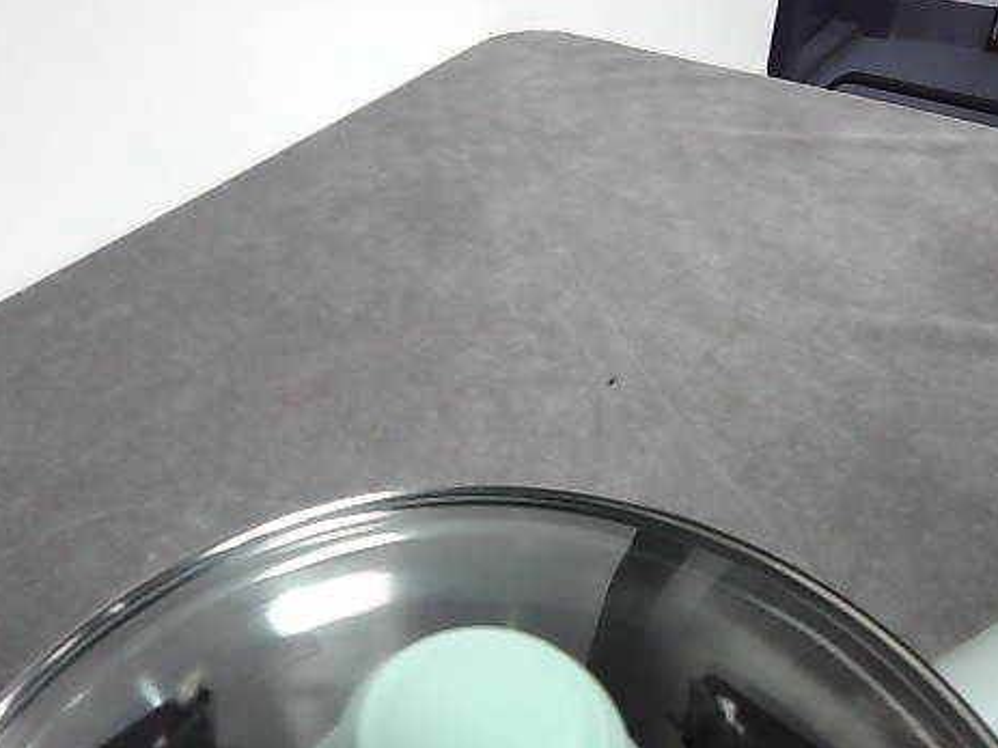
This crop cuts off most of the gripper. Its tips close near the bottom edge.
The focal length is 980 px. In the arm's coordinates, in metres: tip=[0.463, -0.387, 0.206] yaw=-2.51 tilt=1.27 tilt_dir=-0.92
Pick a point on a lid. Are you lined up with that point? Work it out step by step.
Lid: pixel (281, 615)
Where the gripper would land if lowered vertically: (461, 713)
Gap right in the picture ~ -0.033 m
Gap up in the picture ~ 0.044 m
Picture right, in the arm's axes = (cos(yaw), sin(yaw)) = (cos(-2.51), sin(-2.51)) = (-0.807, -0.590)
Picture up, in the arm's axes = (-sin(yaw), cos(yaw)) = (0.590, -0.807)
Move = gap right * picture right + gap up * picture up = -0.033 * (-0.807, -0.590) + 0.044 * (0.590, -0.807) = (0.053, -0.016) m
New position = tip + move = (0.463, -0.387) + (0.053, -0.016) = (0.516, -0.403) m
Length of the move = sqrt(0.053**2 + (-0.016)**2) = 0.055 m
Lined up (within 0.02 m)? 0.055 >= 0.02, so no
